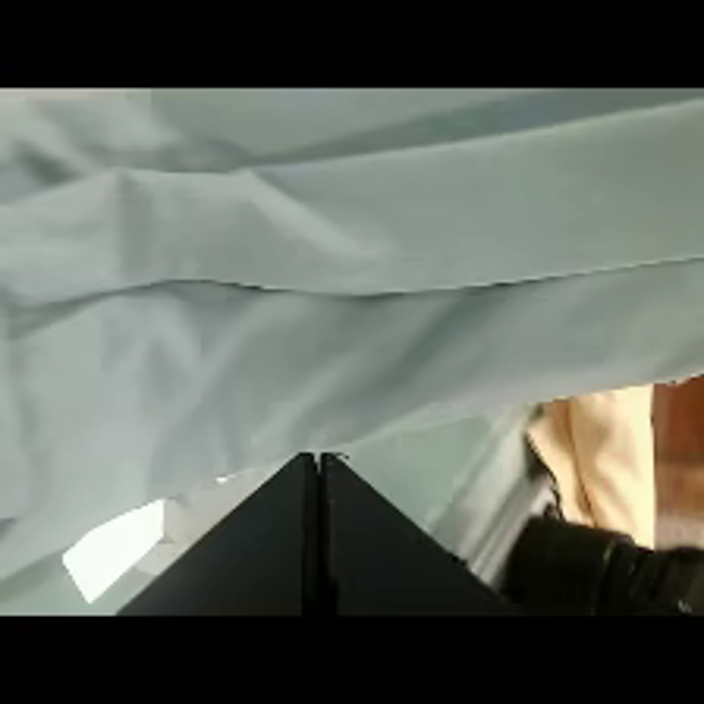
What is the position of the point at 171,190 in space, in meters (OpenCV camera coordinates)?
(-0.066, -0.074, 0.320)

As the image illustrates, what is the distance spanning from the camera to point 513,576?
1.888ft

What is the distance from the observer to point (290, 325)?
0.356 meters

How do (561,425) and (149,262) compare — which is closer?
(149,262)

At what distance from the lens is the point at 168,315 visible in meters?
0.322

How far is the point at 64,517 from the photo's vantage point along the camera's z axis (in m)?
0.293

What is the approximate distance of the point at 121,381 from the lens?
307 millimetres

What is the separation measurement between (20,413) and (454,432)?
0.328m

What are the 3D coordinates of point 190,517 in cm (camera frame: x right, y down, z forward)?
(-6.3, 7.0, 34.4)

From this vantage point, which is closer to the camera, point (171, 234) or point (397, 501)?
point (171, 234)

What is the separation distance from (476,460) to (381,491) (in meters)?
0.123

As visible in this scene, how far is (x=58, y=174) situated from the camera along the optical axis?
0.925ft

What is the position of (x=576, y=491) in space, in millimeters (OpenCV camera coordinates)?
(216, 111, 657)

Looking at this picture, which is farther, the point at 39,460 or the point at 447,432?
the point at 447,432

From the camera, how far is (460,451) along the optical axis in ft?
1.785

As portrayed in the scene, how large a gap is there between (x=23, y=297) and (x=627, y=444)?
53.3 cm

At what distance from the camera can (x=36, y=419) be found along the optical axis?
11.13 inches

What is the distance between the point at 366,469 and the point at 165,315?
7.09 inches

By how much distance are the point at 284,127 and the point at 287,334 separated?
0.095 m

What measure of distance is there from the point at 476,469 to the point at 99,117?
0.378 metres

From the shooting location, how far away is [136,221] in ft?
1.017
